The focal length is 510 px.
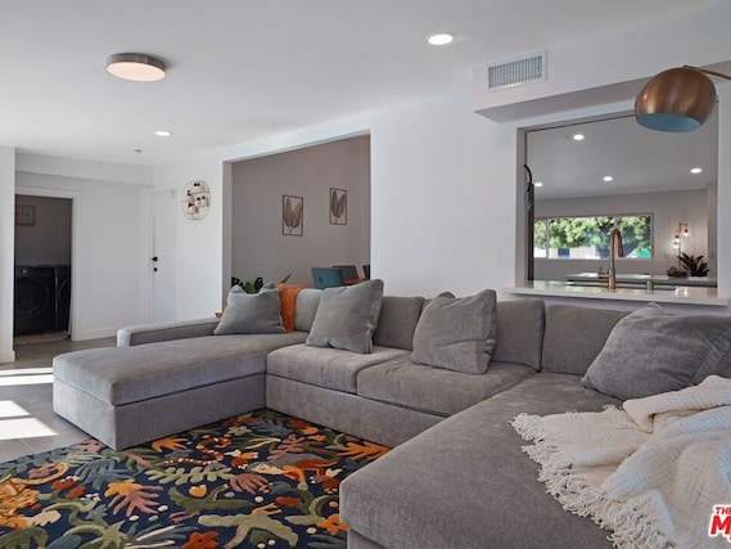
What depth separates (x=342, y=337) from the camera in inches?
138

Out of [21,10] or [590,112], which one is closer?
[21,10]

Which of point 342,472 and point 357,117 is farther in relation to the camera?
point 357,117

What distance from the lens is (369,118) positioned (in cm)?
443

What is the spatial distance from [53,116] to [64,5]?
2333mm

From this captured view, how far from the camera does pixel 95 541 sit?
198 centimetres

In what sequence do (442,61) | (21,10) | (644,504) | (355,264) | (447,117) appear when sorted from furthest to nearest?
(355,264) → (447,117) → (442,61) → (21,10) → (644,504)

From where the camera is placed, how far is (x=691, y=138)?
567cm

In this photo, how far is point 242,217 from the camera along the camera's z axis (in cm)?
640

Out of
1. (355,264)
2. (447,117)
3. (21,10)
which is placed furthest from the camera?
(355,264)

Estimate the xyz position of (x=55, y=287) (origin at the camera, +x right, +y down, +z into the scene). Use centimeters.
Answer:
(-451, 19, 731)

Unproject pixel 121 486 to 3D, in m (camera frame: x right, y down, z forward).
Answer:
(-1.18, 1.03, 2.44)

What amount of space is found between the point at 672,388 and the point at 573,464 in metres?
0.89

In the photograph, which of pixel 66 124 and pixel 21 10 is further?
pixel 66 124

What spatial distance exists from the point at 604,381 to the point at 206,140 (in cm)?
460

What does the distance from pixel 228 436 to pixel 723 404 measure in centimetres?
256

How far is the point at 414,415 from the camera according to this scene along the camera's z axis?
9.08ft

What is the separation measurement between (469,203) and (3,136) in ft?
15.4

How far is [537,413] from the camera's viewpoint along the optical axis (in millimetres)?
2143

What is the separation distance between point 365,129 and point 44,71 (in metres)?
2.42

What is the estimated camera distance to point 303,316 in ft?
14.1

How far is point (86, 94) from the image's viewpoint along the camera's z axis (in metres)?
3.83

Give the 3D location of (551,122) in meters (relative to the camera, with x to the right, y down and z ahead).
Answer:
(1.26, -1.02, 3.43)
